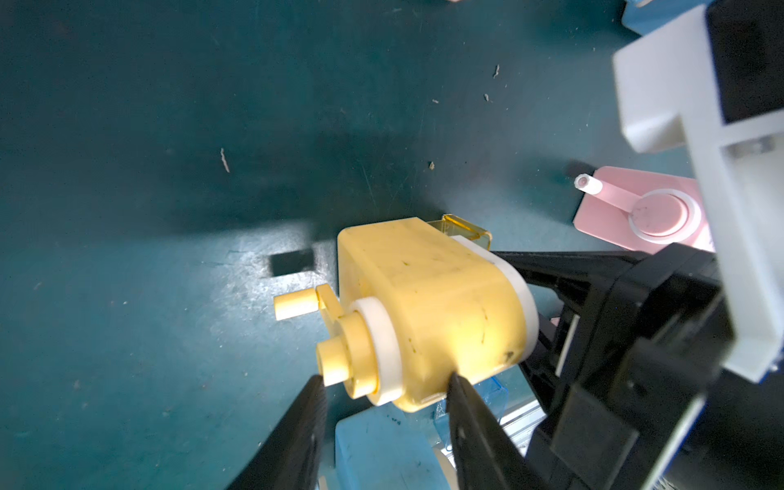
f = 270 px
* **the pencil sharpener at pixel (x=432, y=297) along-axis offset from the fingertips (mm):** 12
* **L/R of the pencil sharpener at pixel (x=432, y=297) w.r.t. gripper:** right
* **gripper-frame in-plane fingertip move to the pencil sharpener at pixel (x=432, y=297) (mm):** 15 to the right and 30 up
